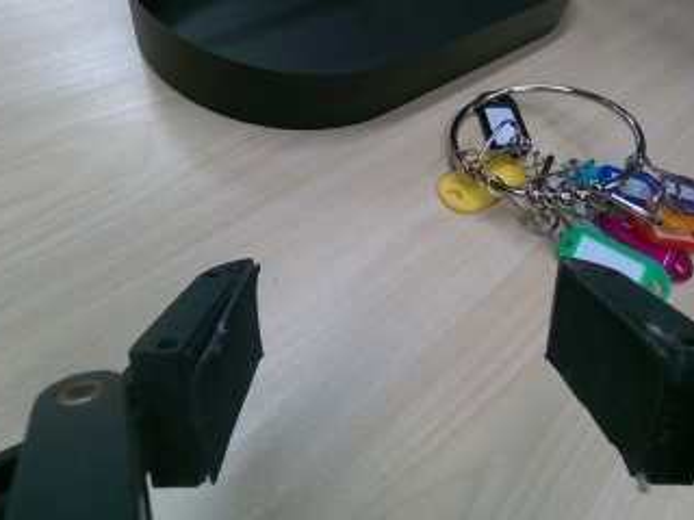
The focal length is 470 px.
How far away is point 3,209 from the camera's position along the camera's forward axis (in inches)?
6.54

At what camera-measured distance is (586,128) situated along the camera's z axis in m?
0.246

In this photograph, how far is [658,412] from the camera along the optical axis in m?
0.067

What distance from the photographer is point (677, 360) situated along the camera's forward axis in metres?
0.063

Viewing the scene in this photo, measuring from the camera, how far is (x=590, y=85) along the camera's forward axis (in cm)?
27.0

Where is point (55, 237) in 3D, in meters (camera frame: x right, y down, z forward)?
(-0.101, -0.008, 0.163)

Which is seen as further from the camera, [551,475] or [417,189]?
[417,189]

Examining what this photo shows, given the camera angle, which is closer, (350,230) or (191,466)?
(191,466)

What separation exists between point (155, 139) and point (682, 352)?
192 millimetres

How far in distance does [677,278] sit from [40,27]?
1.010 feet

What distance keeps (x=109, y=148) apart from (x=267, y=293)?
0.091 meters

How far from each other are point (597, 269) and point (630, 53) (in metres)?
0.285

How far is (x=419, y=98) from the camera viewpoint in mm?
237

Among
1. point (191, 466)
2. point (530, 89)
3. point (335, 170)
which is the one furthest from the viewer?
point (530, 89)

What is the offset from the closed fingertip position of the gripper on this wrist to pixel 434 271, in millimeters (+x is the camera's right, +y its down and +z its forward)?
(21, -2, 68)

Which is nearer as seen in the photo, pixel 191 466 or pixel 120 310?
pixel 191 466

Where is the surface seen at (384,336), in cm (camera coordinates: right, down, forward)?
(1.3, 2.7, 16.2)

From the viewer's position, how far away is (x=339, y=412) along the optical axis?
146 millimetres

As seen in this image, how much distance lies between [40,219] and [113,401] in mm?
130

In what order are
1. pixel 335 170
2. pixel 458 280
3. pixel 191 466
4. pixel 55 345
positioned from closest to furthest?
1. pixel 191 466
2. pixel 55 345
3. pixel 458 280
4. pixel 335 170

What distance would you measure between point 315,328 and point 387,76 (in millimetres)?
117

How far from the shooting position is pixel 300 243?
0.178 m

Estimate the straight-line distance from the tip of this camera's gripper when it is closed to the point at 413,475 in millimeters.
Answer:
64

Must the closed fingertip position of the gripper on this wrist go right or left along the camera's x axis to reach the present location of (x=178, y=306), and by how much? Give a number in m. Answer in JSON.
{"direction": "left", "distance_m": 0.042}

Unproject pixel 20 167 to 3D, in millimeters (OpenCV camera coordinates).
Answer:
(-122, -34, 176)

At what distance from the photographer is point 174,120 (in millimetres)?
202

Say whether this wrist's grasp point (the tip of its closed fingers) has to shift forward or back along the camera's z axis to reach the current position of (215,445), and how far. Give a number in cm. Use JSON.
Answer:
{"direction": "back", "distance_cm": 3.5}
